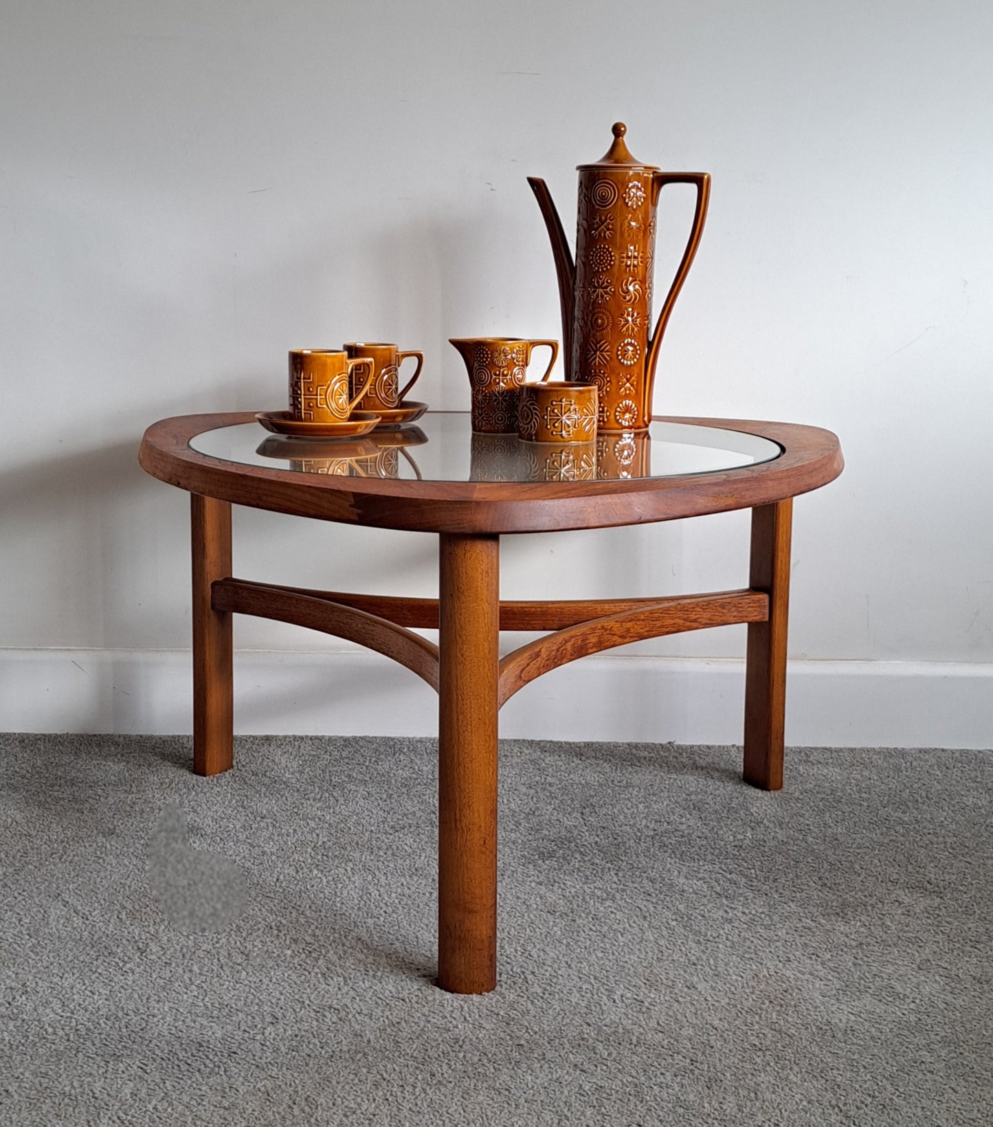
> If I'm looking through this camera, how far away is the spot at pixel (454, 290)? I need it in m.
2.27 m.
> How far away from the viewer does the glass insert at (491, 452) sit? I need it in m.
1.85 m.
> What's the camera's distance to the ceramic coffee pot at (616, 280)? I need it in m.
1.97 m.
